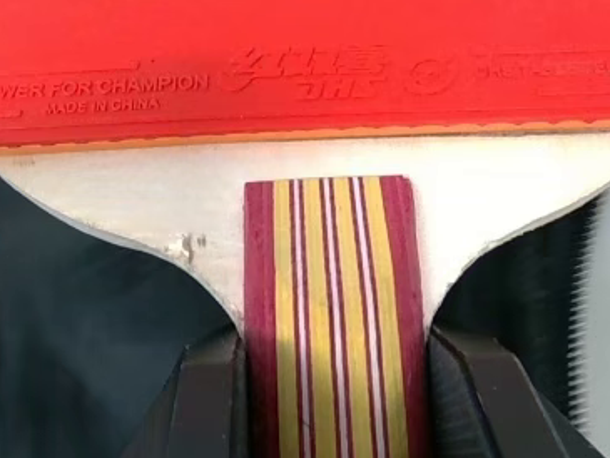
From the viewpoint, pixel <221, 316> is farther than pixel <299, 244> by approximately 37 millimetres.
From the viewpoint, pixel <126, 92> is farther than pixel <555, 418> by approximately 38 millimetres.
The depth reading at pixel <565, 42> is 109 millimetres.
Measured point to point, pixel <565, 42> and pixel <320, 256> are 54 millimetres apart.
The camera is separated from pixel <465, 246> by 98 millimetres.
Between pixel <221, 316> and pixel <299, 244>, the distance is 43 millimetres.
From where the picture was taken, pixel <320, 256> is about 92 millimetres away.
